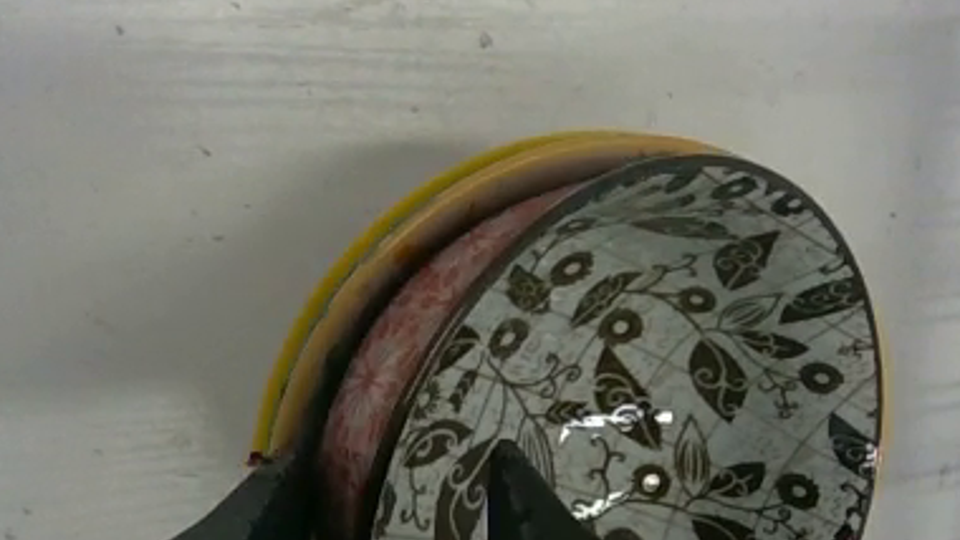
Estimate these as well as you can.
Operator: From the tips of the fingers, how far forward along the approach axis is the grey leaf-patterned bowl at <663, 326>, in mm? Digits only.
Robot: 53
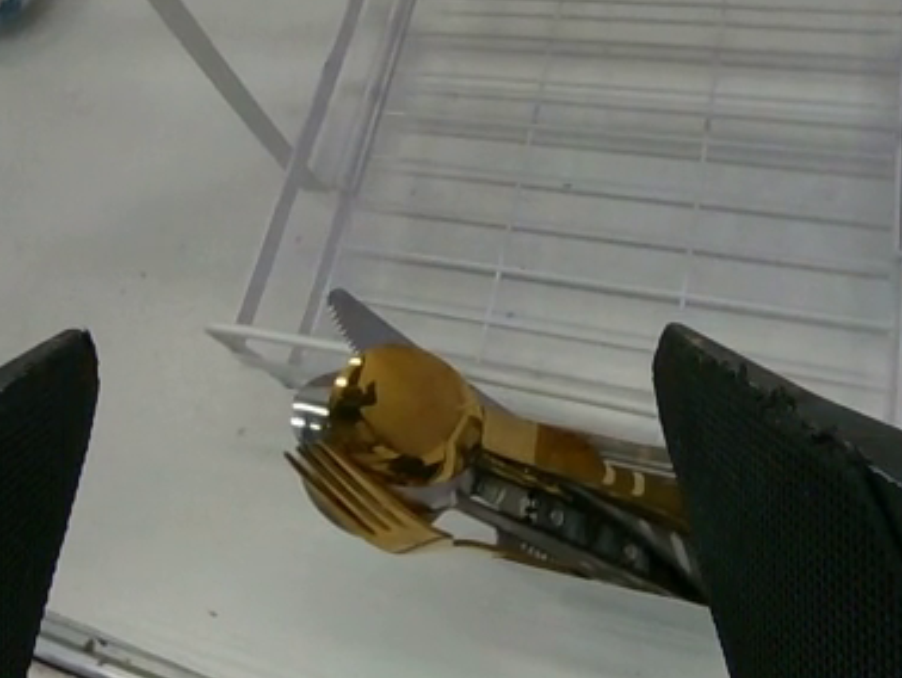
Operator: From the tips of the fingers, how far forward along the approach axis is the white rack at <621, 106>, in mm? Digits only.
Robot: 291
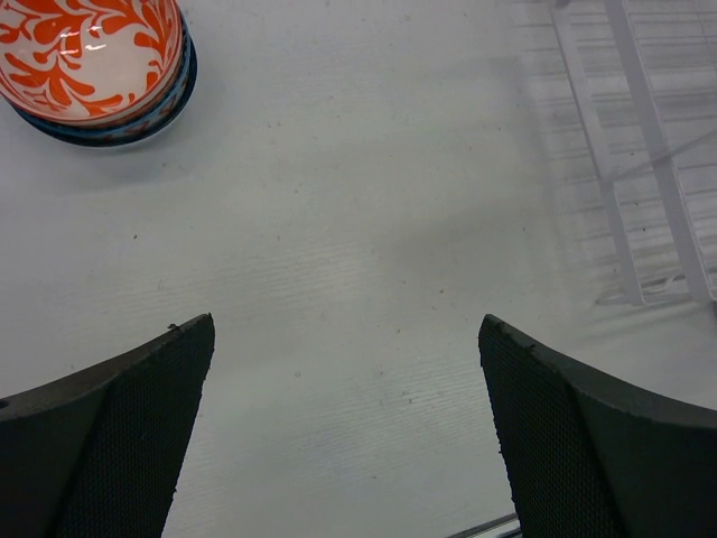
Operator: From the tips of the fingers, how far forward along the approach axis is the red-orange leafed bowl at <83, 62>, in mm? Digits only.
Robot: 223
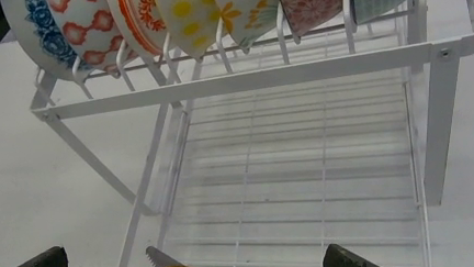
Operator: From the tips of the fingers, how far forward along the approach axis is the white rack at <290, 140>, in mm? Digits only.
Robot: 310
